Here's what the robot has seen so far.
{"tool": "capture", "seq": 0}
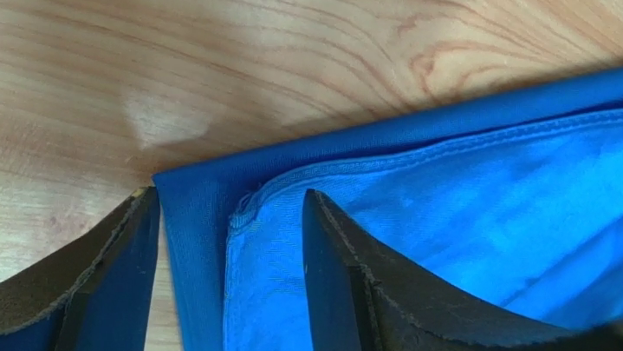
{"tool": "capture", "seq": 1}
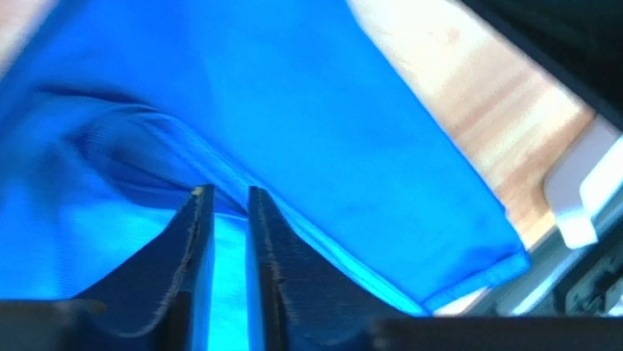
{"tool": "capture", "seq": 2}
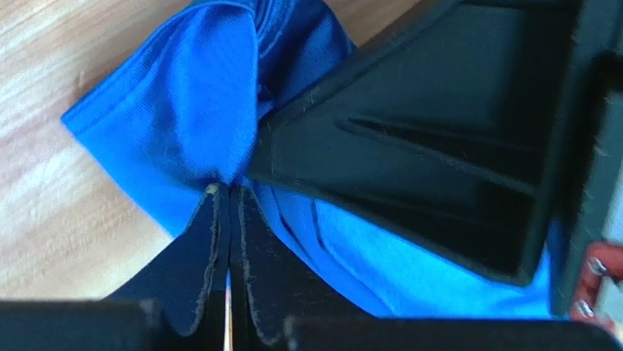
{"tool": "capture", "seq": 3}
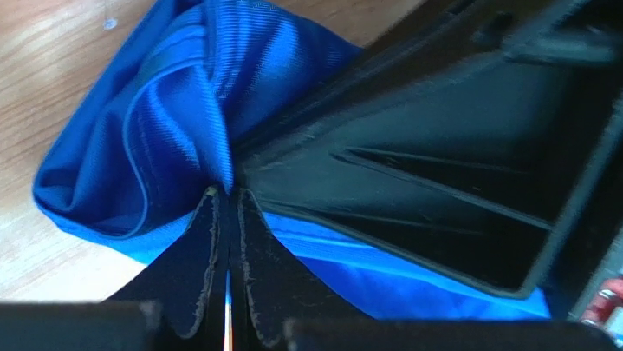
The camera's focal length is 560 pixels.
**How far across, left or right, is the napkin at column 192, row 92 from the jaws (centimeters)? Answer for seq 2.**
1.1 centimetres left

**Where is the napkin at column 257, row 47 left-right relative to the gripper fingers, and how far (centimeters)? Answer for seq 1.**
0.8 centimetres right

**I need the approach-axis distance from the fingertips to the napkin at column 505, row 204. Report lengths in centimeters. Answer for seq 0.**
3.2 centimetres

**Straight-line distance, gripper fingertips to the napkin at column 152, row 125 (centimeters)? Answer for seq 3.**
3.4 centimetres

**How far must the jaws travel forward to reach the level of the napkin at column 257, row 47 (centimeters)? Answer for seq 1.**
5.6 centimetres

